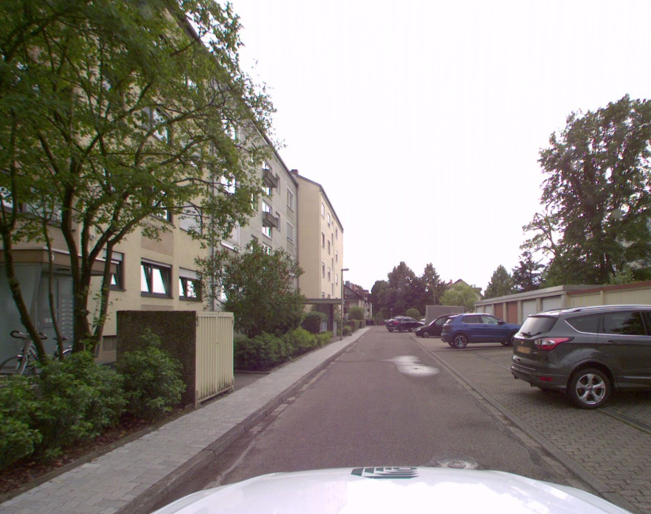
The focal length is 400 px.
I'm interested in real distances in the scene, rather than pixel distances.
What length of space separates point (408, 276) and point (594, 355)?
6810 cm

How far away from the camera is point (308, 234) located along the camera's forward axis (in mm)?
37008

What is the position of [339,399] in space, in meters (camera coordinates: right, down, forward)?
(0.27, 2.62, 7.21)

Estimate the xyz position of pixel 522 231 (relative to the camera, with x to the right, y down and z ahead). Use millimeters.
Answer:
(21594, -2864, 42262)

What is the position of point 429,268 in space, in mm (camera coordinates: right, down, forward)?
(19016, 2117, 70926)

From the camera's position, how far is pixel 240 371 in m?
10.3

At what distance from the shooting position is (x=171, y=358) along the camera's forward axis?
264 inches

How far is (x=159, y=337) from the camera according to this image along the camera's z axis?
21.5 ft

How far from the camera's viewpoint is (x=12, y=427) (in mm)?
3467

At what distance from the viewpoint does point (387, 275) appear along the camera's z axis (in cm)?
7243

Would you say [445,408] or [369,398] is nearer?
[445,408]

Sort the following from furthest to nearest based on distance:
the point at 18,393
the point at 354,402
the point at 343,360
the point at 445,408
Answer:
the point at 343,360
the point at 354,402
the point at 445,408
the point at 18,393

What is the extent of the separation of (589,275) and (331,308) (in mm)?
22209

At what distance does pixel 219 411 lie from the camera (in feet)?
20.4

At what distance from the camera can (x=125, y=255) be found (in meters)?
13.4

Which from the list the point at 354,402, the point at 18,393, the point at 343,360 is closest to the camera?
the point at 18,393

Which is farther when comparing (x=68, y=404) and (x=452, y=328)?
(x=452, y=328)

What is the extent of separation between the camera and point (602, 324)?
20.4 feet

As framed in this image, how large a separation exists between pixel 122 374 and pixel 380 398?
159 inches

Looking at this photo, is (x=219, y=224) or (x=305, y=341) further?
(x=305, y=341)

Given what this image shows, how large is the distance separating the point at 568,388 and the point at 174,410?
6119 mm

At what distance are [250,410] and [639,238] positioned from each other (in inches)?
1652

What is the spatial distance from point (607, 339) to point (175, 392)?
274 inches
